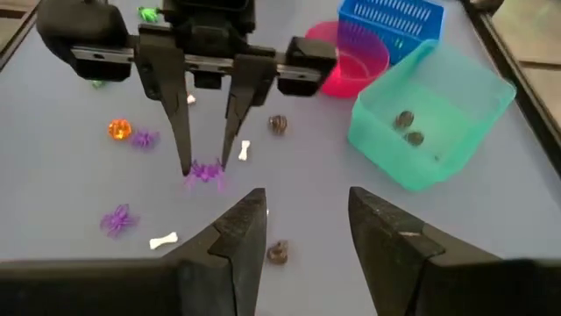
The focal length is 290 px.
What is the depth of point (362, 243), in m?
0.091
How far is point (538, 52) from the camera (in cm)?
190.2
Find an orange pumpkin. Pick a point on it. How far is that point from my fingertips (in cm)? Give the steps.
Where the fingertips would meet: pixel (307, 205), depth ≈ 10.9 cm
Orange pumpkin: pixel (118, 130), depth ≈ 32.0 cm
Forward = object depth - fingertip depth = 32.0 - 10.9 = 21.1 cm
Right of the fingertips ≈ -19.3 cm
Down from the fingertips ≈ -4.9 cm
Distance = sqrt(forward^2 + right^2 + down^2) = sqrt(21.1^2 + (-19.3)^2 + (-4.9)^2) = 29.0 cm
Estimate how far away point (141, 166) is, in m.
0.307
